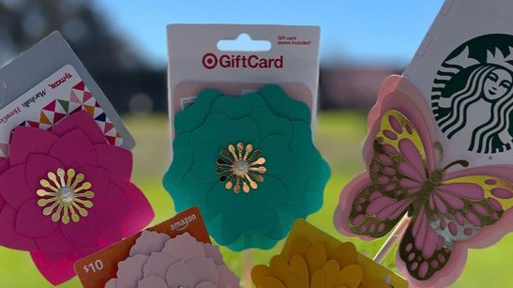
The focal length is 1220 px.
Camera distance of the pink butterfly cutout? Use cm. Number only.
71.8
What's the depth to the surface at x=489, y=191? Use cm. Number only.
71.3
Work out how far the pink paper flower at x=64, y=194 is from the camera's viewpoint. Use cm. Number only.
69.7
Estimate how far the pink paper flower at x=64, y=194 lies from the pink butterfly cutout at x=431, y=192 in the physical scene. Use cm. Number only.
21.4
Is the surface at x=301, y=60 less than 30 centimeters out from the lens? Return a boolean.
false
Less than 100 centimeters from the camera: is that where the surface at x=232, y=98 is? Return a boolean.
true
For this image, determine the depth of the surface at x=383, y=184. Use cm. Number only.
71.0
